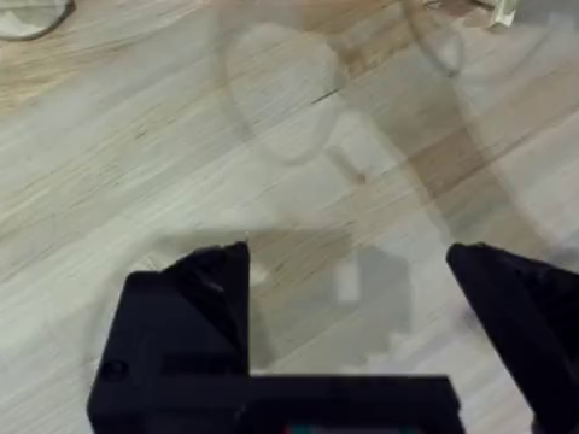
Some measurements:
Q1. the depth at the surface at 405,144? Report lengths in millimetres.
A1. 424 mm

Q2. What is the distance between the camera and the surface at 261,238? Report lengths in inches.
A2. 15.5 in

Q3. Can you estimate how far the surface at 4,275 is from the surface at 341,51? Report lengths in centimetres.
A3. 37.2 cm

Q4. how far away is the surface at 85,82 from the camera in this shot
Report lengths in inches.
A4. 15.6 in

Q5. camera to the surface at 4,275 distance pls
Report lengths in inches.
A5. 14.3 in

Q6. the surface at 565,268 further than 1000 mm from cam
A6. no

